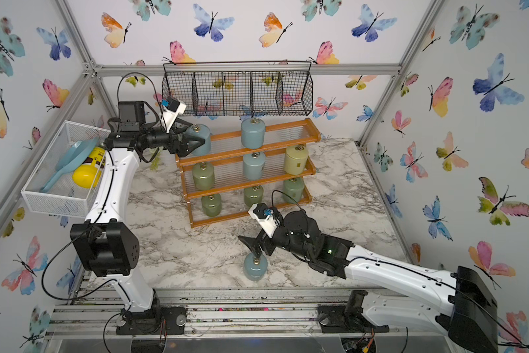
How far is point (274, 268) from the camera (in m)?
0.858
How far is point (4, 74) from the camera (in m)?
0.633
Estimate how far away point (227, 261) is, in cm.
87.1
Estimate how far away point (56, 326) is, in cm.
75.0
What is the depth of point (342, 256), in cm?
54.4
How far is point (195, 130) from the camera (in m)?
0.750
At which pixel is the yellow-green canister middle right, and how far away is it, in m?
(295, 159), 0.871 m
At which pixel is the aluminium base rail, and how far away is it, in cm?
(258, 313), 78.0 cm
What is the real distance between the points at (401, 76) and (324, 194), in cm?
54.4
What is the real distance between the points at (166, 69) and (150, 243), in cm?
65.6
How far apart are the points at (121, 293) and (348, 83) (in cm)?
107.3
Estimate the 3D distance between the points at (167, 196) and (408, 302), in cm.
84.6
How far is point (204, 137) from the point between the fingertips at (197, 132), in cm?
2.6
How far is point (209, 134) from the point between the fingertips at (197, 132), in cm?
3.8
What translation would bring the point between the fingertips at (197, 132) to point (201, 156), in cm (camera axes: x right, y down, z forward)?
0.6, 7.0, 3.7
